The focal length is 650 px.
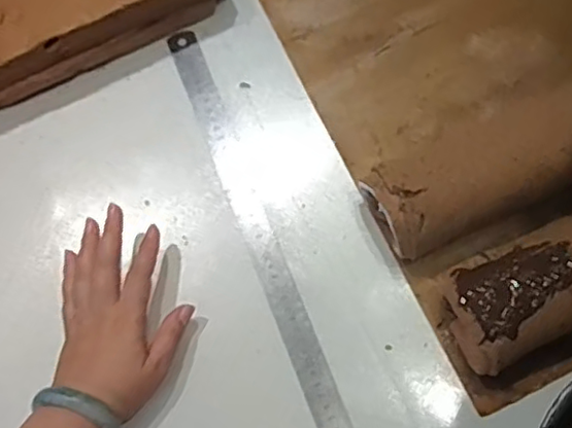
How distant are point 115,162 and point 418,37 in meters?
0.309

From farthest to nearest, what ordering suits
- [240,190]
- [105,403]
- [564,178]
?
1. [240,190]
2. [564,178]
3. [105,403]

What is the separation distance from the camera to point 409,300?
550mm

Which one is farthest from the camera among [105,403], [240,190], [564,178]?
[240,190]

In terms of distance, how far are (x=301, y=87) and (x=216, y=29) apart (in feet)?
0.334

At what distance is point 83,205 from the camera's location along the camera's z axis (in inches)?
24.01

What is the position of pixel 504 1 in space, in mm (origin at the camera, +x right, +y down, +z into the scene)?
(219, -209, 644)

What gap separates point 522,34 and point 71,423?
1.737 feet

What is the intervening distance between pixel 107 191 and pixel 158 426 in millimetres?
217

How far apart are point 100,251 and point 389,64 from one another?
315 mm

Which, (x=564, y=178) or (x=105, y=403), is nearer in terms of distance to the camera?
(x=105, y=403)

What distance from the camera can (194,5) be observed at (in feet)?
2.081

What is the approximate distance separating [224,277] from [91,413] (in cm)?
15.5

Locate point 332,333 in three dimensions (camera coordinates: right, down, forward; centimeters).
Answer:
(4.1, 10.4, 54.8)

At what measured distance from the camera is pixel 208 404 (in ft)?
1.752

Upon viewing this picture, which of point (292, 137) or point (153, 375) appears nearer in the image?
point (153, 375)

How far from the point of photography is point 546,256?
49.9 centimetres

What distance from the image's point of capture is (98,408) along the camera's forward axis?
18.92 inches

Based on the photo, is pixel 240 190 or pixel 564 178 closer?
pixel 564 178

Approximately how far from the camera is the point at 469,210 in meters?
0.513

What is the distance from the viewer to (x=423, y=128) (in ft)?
1.971

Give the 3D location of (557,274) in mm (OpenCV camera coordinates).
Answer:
(216, 48, 490)

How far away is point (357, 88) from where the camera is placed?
622 mm
